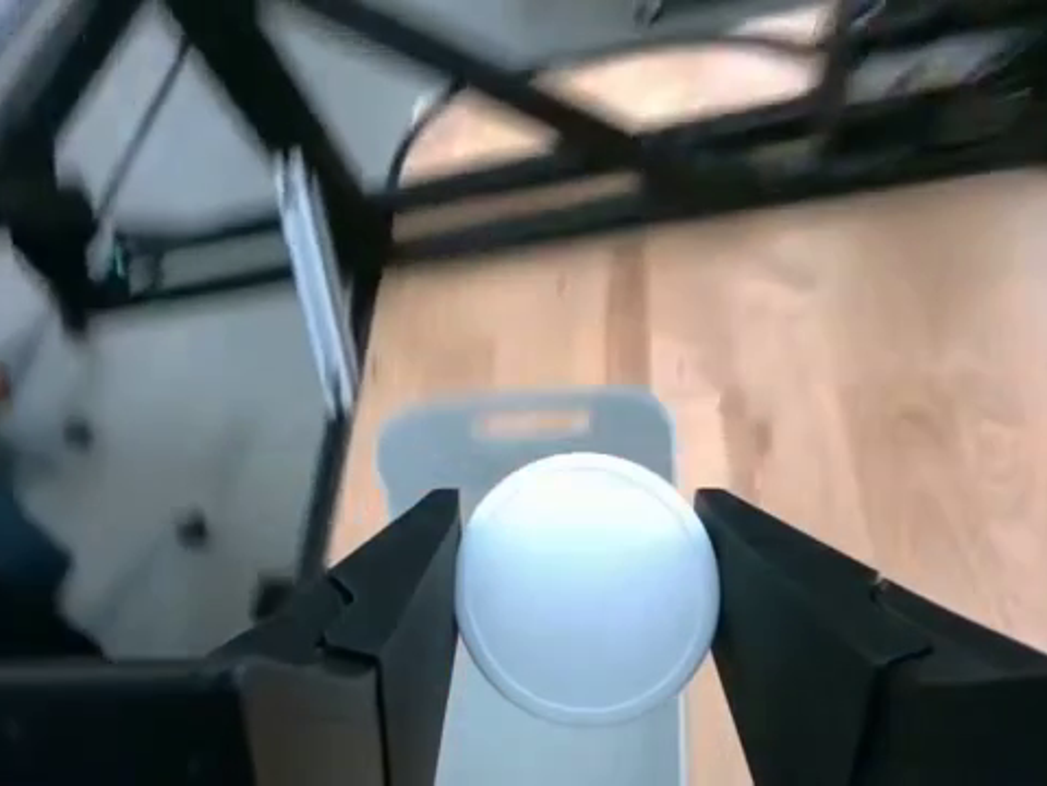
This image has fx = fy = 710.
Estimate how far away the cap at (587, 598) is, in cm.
9.2
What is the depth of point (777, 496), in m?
0.338
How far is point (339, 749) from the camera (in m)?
0.051
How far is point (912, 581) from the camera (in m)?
0.302
